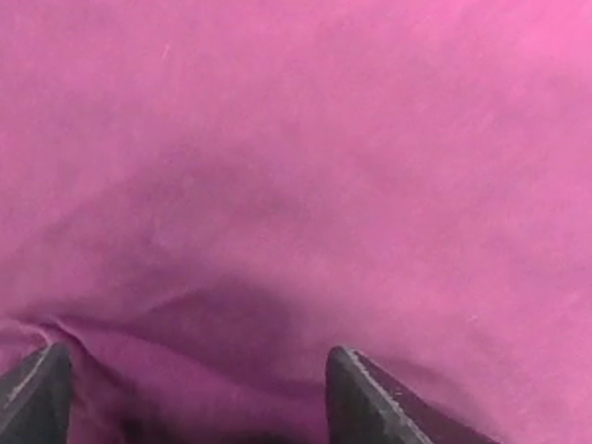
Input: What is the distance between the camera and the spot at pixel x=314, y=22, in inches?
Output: About 6.2 in.
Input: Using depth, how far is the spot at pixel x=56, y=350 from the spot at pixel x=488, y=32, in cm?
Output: Roughly 10.6 cm in a straight line.
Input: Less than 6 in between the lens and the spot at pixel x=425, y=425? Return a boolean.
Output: true
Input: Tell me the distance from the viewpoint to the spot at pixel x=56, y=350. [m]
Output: Its depth is about 0.137 m.
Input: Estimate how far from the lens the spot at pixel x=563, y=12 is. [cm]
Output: The spot at pixel x=563, y=12 sits about 16.6 cm away.
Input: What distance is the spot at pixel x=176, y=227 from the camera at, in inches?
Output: The camera is 6.3 in from the spot at pixel x=176, y=227.
